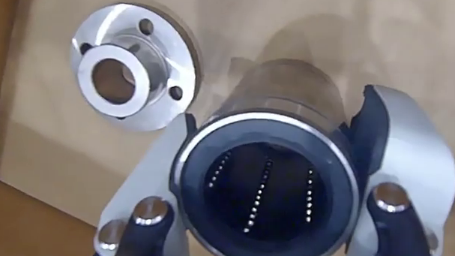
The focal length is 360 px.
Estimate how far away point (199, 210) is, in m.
0.10
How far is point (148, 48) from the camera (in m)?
0.15
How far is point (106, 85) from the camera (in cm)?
14.8
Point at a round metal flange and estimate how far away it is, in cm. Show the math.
Position in the image: (133, 63)
Opposite edges: (92, 107), (175, 24)
Size in pixels = sqrt((175 - 92)**2 + (107 - 24)**2) = 117 px
Real size ~ 4.8 cm
Depth = focal length * real size / size in pixels = 360 * 4.8 / 117 = 14.8 cm
